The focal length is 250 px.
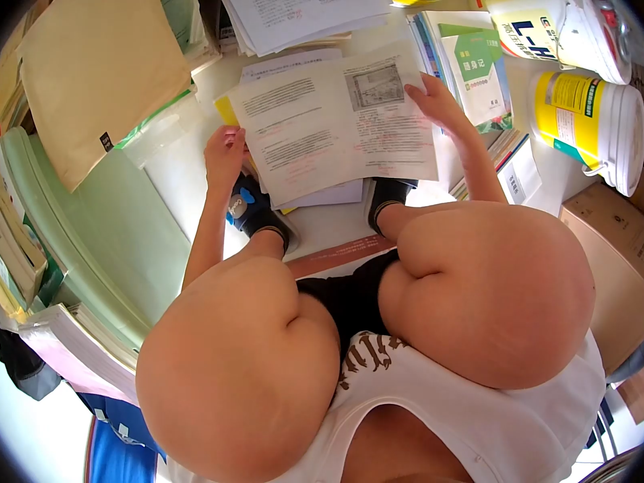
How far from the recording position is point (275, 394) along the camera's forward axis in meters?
0.14

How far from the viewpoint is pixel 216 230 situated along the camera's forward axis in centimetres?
38.2

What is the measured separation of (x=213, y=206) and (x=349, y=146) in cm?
30.2

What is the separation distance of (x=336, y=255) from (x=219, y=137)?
38.4 centimetres

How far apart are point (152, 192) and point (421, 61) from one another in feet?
2.21

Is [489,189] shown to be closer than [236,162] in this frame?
Yes

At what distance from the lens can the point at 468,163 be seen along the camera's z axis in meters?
0.32

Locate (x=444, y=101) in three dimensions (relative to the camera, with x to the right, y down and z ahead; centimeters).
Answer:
(18.7, -21.5, 30.0)

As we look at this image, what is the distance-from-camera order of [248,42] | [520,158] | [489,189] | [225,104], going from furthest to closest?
[520,158]
[225,104]
[489,189]
[248,42]

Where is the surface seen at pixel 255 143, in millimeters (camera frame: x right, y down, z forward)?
(-131, -193, 449)

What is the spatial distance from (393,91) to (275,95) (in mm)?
228

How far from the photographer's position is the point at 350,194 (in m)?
0.56

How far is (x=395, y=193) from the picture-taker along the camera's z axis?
0.52m

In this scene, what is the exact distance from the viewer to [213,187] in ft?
1.27

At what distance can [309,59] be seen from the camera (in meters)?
0.39

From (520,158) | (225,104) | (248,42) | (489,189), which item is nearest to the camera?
(248,42)

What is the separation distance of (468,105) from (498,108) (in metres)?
0.12

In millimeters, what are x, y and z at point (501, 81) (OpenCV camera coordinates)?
(432, -388, 381)

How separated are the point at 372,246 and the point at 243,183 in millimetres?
337

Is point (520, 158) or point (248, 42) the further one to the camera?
point (520, 158)

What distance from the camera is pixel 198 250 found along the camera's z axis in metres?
0.37

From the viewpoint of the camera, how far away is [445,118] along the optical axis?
12.07 inches

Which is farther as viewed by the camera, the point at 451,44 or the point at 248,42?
the point at 451,44
